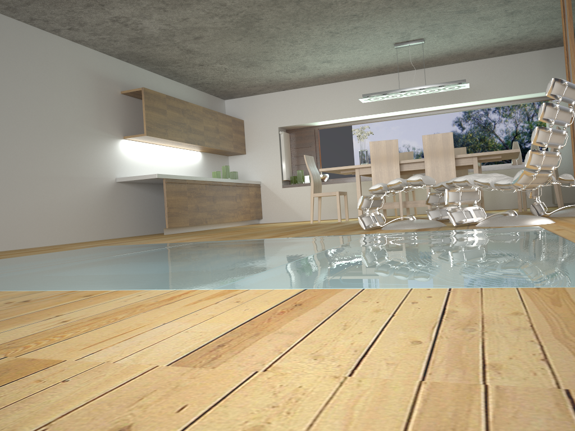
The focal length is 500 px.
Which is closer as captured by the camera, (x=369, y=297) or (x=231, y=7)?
(x=369, y=297)

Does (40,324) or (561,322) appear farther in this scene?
(40,324)

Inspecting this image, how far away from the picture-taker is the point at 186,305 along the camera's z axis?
48.6 inches

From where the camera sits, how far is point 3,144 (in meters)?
5.08

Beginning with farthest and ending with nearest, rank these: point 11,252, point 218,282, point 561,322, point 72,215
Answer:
point 72,215 → point 11,252 → point 218,282 → point 561,322

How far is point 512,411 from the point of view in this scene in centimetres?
50

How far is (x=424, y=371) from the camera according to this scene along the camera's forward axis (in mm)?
635

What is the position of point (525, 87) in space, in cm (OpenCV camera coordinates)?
(374, -179, 784)

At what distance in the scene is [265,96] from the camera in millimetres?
9419

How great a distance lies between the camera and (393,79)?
337 inches

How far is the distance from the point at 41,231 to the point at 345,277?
15.9ft

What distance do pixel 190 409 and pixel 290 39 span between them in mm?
6403

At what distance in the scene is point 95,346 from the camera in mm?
879

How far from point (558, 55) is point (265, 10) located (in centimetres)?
492

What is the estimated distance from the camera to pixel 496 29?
667 centimetres

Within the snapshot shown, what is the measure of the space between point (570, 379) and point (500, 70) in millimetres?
8320

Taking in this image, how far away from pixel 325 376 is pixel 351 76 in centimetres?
832

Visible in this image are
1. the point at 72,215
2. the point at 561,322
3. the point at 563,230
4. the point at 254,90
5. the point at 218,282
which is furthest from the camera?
the point at 254,90

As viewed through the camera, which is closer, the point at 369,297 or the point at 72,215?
the point at 369,297

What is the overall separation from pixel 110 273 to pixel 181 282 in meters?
0.61

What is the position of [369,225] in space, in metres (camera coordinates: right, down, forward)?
(0.69, 0.21, 4.18)

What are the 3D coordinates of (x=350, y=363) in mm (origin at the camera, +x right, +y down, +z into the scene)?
(87, 226, 690)

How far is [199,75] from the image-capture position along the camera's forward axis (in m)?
7.90
